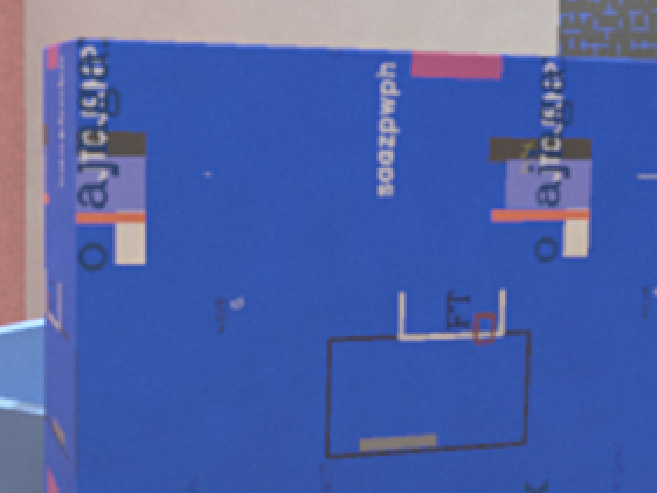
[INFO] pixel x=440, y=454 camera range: 12.8 in
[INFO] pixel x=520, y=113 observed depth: 12.7 in
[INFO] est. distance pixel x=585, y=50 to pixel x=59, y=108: 33.9 in
